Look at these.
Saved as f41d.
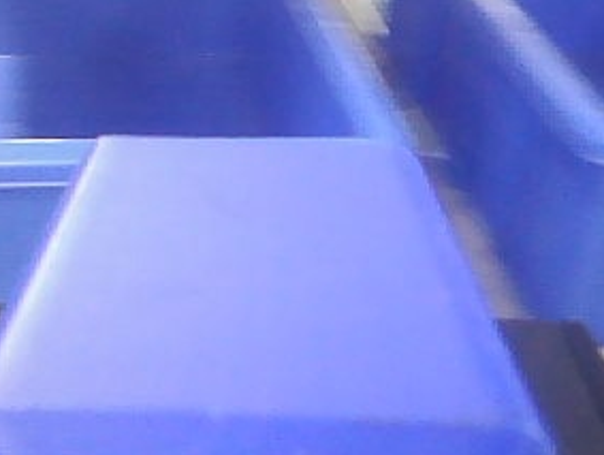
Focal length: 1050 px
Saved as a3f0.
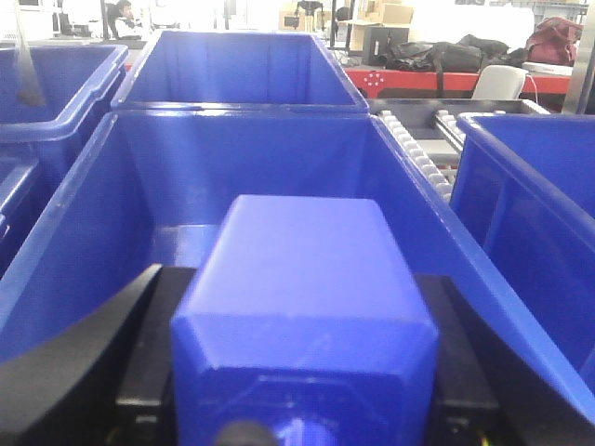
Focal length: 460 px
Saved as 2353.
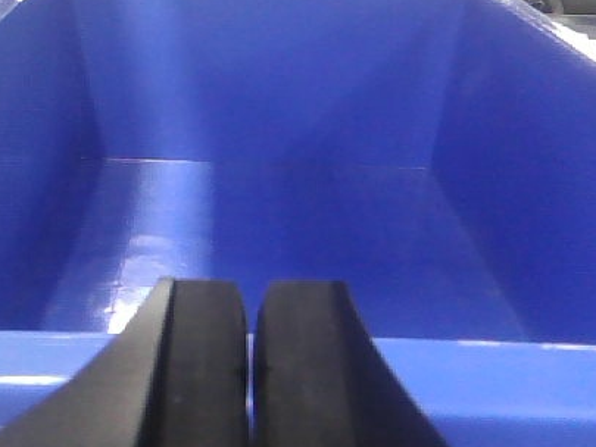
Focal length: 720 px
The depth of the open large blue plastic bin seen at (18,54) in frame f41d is 37 inches.
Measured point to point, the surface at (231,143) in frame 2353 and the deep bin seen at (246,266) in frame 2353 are 6 inches apart.
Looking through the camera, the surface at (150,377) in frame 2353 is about 3 inches away.
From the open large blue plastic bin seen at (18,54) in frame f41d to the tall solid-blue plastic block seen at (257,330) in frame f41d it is 35 inches.
